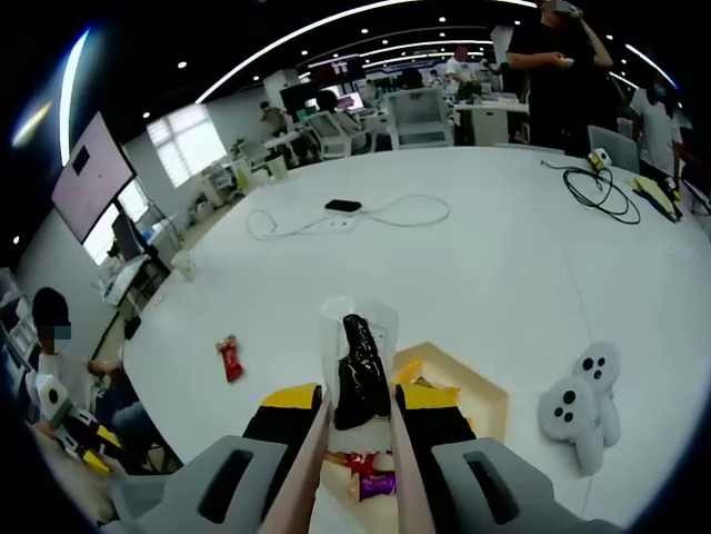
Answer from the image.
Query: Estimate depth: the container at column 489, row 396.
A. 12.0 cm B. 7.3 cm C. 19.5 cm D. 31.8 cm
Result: C
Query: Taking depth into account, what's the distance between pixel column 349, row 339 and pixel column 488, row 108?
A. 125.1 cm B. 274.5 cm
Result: B
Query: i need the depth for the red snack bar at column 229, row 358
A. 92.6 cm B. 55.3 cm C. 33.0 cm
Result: C
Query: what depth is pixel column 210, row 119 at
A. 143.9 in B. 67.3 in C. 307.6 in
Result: A
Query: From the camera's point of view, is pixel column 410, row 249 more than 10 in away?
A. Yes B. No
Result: A
